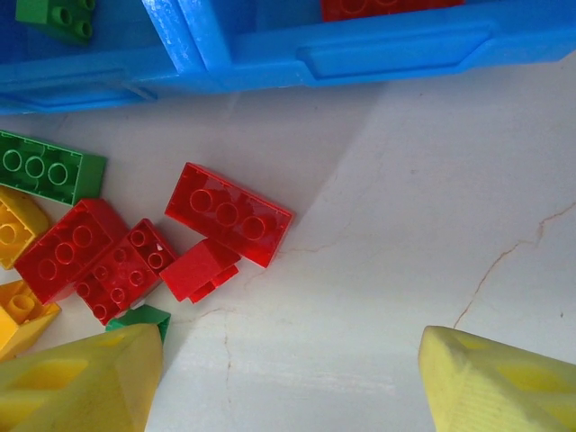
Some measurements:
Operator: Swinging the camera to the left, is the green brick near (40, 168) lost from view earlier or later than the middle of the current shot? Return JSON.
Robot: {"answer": "later"}
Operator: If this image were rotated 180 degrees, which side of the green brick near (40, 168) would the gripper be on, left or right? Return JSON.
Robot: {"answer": "left"}
